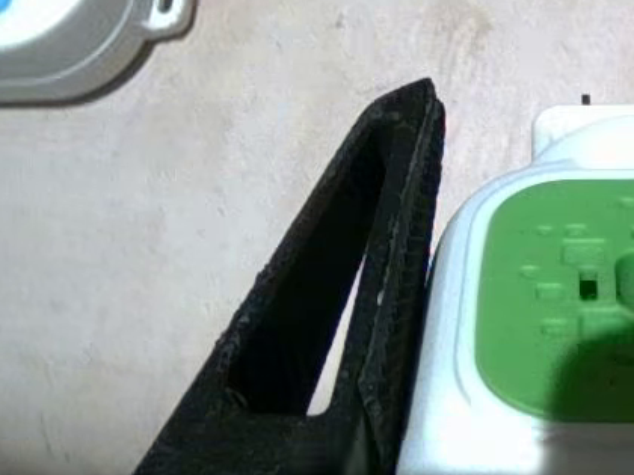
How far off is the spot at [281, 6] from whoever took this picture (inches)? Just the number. 10.6
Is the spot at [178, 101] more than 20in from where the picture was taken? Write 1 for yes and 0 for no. 0
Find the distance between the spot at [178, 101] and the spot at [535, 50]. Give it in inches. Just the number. 3.7
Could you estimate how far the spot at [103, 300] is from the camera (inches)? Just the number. 10.1
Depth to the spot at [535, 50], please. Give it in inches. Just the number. 9.5
